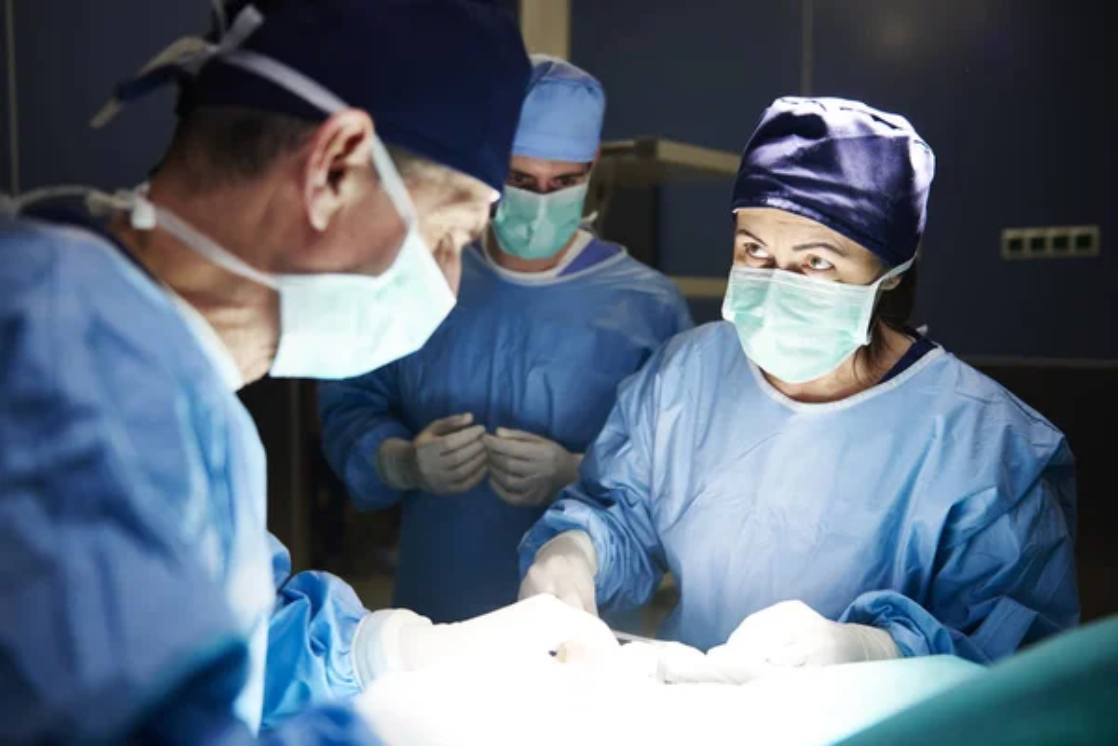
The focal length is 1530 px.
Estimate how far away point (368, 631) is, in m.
1.378
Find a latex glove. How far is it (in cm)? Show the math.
Position in the image: (481, 638)
Opposite edges: (353, 646), (610, 631)
Apparent size = √((610 − 353)² + (646 − 631)²) = 257 px
Physical size ≈ 23.2 cm
Depth = focal length × physical size ÷ apparent size = 1530 × 23.2 ÷ 257 = 138.1 cm
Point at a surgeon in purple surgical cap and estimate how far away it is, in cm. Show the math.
Position in the image: (822, 441)
Opposite edges: (817, 664), (822, 99)
Apparent size = √((822 − 817)² + (664 − 99)²) = 565 px
Physical size ≈ 56.6 cm
Depth = focal length × physical size ÷ apparent size = 1530 × 56.6 ÷ 565 = 153.3 cm
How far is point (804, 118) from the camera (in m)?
1.539
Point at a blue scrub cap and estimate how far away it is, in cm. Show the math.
Position in the image: (841, 172)
Opposite edges: (751, 137), (927, 206)
Apparent size = √((927 − 751)² + (206 − 137)²) = 189 px
Physical size ≈ 18.7 cm
Depth = focal length × physical size ÷ apparent size = 1530 × 18.7 ÷ 189 = 151.4 cm
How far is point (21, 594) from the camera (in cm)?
93.6
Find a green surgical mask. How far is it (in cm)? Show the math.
Position in the image: (800, 319)
Opposite edges: (723, 317), (869, 321)
Apparent size = √((869 − 723)² + (321 − 317)²) = 146 px
Physical size ≈ 14.6 cm
Depth = focal length × physical size ÷ apparent size = 1530 × 14.6 ÷ 146 = 153.0 cm
